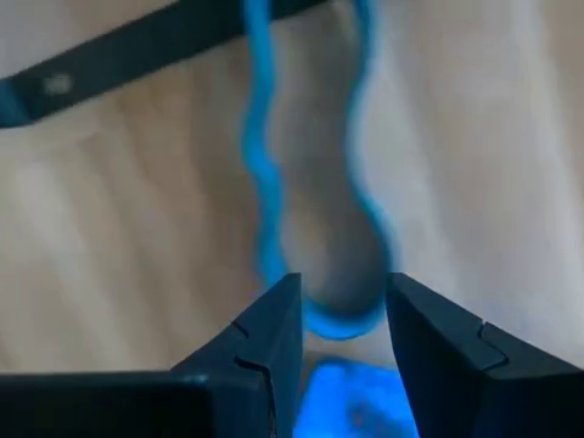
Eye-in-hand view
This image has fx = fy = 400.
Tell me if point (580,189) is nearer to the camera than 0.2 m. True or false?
True
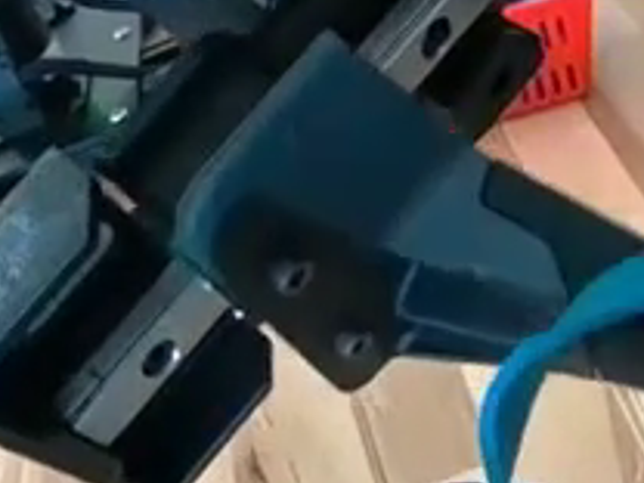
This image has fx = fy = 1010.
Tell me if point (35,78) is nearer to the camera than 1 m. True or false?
True
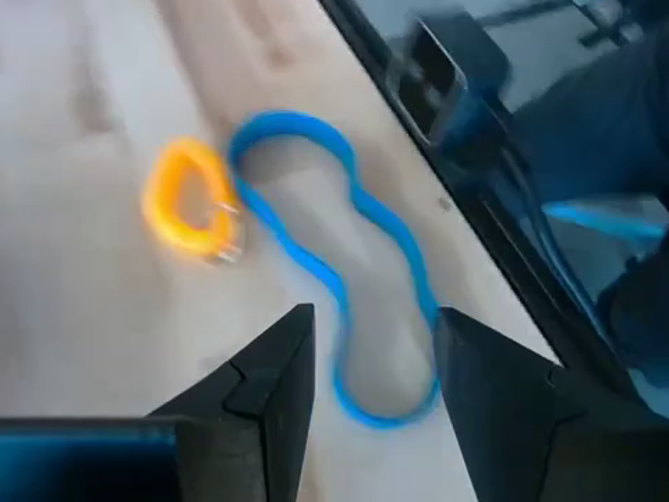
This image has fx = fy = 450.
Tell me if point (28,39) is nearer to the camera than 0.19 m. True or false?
False
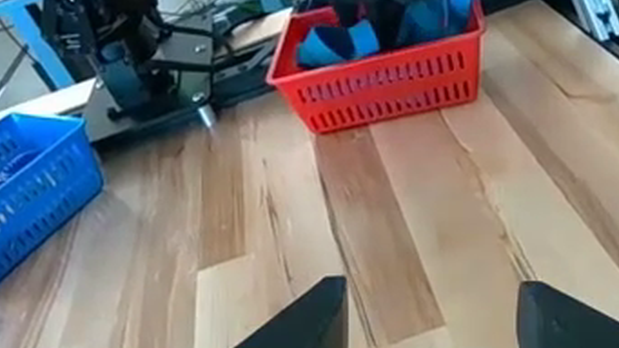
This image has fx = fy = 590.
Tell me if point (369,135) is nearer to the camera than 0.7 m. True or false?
True
